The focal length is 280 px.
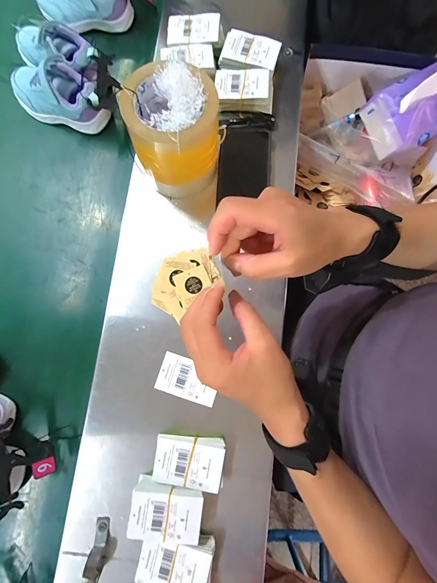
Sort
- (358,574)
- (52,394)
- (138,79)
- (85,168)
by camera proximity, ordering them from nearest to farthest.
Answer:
(358,574) → (138,79) → (52,394) → (85,168)

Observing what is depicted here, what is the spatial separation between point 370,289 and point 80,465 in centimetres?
44.2

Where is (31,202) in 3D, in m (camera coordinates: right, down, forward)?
(-0.289, -0.137, 0.429)

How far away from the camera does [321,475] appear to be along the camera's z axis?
0.241 metres

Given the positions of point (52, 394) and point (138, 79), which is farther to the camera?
point (52, 394)

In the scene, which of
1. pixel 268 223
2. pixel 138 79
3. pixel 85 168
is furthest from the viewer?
pixel 85 168

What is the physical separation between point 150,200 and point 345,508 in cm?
40.8

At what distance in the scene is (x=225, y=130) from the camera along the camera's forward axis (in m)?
0.406

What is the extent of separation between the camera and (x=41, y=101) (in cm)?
42.2

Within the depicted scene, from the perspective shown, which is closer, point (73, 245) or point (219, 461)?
point (219, 461)

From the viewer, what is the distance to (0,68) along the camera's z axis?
47.2 cm

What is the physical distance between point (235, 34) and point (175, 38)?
92 mm

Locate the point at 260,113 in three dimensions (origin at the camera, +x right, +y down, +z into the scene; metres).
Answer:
(0.065, -0.271, 0.425)

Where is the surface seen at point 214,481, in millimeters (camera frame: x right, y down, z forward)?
(-4, 221, 323)

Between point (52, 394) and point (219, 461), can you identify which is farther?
point (52, 394)

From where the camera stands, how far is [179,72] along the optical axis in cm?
29.3

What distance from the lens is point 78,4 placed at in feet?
1.479

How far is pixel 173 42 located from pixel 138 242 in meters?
0.313

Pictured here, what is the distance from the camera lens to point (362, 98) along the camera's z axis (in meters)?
0.511

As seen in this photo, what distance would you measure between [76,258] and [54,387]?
0.609 ft

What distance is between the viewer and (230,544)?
1.091 ft

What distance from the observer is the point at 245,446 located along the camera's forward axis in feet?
1.199

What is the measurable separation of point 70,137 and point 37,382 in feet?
1.239
